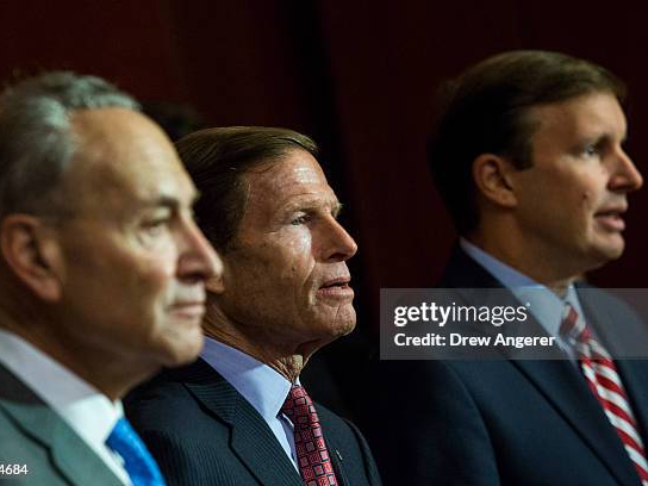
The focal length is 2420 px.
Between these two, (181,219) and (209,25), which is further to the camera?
(209,25)

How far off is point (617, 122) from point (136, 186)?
2.66 m

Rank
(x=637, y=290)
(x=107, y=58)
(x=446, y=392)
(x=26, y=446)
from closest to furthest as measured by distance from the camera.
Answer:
(x=26, y=446) < (x=446, y=392) < (x=107, y=58) < (x=637, y=290)

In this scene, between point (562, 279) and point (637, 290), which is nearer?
point (562, 279)

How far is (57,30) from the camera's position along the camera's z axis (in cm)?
629

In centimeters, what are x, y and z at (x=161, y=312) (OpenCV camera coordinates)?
(-20, 9, 300)

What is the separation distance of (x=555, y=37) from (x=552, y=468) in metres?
3.25

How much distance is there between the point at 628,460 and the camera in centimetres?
496

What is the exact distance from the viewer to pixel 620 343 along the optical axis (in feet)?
18.5

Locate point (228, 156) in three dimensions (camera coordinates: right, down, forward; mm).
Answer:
(-170, -153, 4285)

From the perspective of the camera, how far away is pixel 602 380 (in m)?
5.32

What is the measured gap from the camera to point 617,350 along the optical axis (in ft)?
18.3

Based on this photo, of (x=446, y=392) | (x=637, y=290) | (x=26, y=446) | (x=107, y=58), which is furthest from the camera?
(x=637, y=290)

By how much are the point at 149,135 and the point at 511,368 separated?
2.08 m

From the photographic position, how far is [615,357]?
5.52 m

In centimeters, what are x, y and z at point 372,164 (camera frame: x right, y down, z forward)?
(15, -25, 763)

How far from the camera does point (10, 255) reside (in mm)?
2895

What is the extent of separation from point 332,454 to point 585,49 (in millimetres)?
3789

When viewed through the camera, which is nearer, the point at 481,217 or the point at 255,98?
the point at 481,217

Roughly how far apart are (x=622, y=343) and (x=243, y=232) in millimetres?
1624

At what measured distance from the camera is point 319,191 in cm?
433

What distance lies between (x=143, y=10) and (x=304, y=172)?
236 centimetres

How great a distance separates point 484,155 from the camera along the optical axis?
18.1 feet
